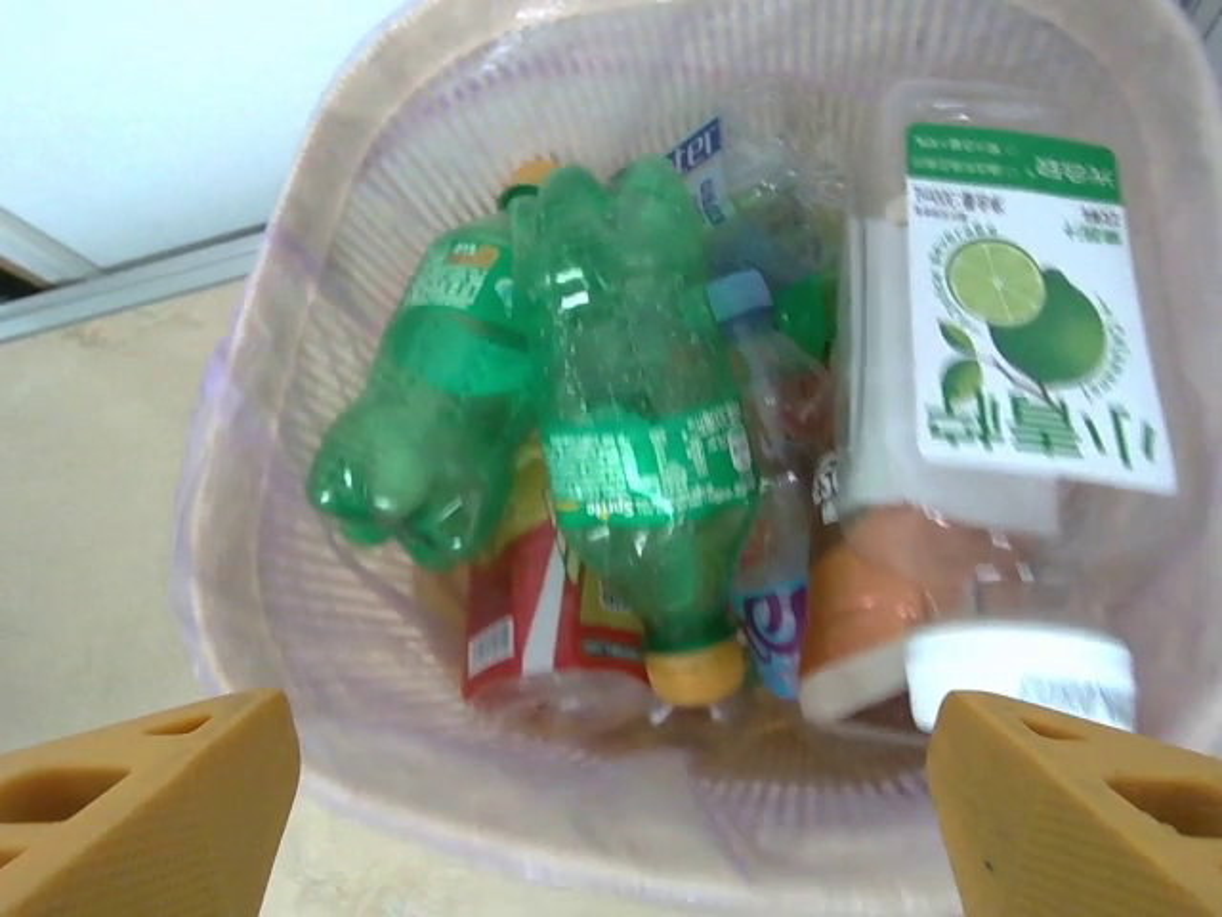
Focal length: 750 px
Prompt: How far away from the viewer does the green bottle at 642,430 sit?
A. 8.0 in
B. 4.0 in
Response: A

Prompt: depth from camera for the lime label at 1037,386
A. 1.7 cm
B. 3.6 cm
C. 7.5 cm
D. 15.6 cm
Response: D

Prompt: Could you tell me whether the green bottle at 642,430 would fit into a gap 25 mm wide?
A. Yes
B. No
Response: B

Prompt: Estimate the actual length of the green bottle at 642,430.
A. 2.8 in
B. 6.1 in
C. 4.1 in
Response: B

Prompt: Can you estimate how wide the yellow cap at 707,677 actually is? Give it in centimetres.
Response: 1.7 cm

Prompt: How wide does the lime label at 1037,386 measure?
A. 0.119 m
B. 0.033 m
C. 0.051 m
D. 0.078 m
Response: C

